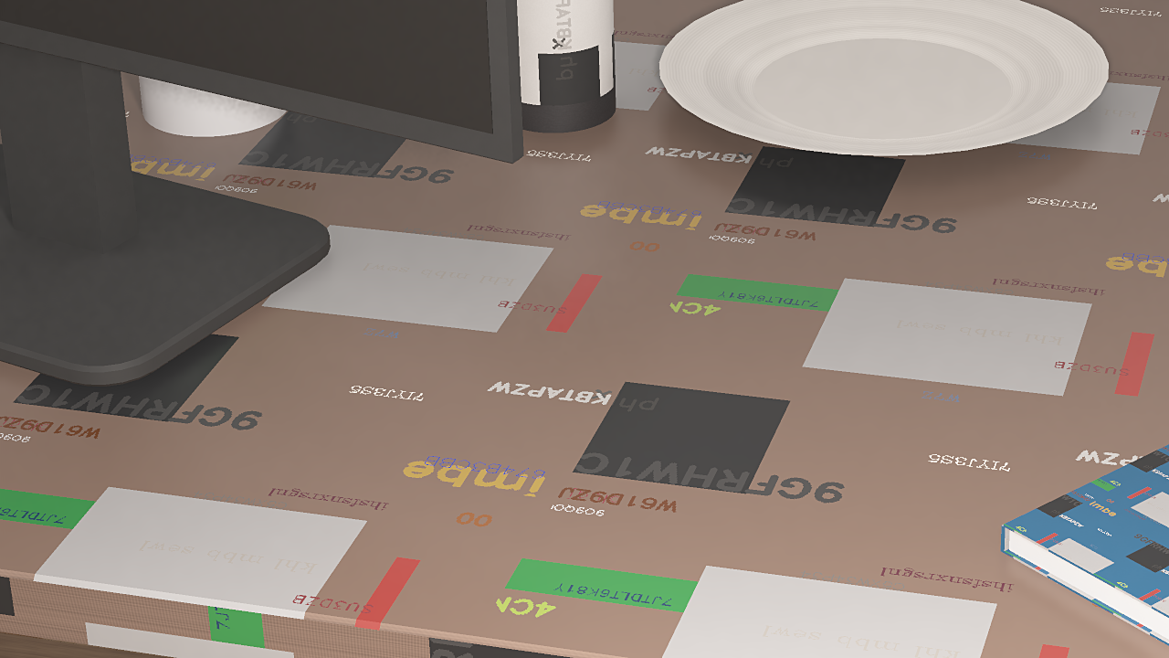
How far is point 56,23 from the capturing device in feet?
4.263

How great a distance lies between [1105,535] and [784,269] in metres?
0.276

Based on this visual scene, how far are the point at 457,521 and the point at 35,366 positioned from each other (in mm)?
228

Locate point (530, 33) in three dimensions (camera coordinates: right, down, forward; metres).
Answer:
(-0.027, -0.146, 1.466)

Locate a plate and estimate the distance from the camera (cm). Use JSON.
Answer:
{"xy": [884, 73], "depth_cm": 153.3}

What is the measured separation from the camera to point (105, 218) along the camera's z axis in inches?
53.35

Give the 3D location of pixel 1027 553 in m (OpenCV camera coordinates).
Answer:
(0.168, 0.085, 1.119)

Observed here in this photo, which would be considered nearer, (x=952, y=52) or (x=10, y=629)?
(x=10, y=629)

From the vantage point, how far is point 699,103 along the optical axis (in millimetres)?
1478

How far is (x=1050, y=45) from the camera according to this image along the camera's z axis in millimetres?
1537

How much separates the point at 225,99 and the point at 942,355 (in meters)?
0.421

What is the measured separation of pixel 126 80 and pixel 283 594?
0.522 metres

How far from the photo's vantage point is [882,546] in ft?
3.721

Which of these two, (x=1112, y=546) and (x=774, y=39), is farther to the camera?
(x=774, y=39)

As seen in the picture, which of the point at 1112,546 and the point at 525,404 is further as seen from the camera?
the point at 525,404

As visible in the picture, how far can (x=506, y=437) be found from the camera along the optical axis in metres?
1.218

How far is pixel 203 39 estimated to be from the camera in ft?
4.118

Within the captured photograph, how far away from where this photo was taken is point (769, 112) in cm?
149.2
